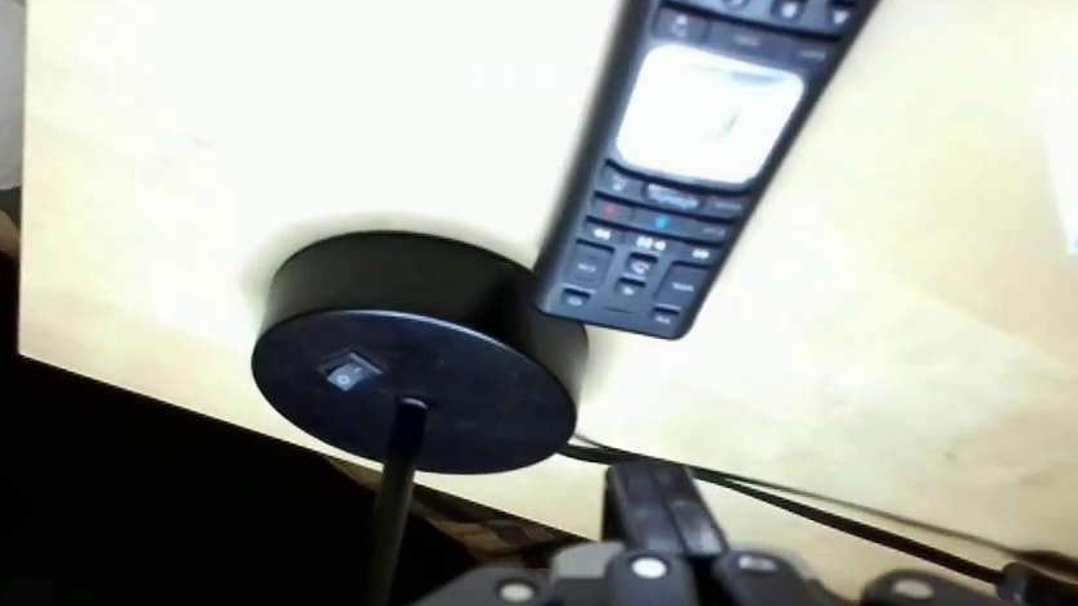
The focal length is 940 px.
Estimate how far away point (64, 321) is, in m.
0.389
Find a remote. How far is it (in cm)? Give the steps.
Pixel: (702, 129)
Opposite edges: (604, 71), (775, 169)
Span in pixels = √((775 - 604)² + (169 - 71)²) = 197 px
Actual span ≈ 4.6 cm
Distance from the camera = focal length · actual span / span in pixels = 940 · 4.6 / 197 = 21.9 cm
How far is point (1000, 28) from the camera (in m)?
0.205
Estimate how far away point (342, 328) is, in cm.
29.9
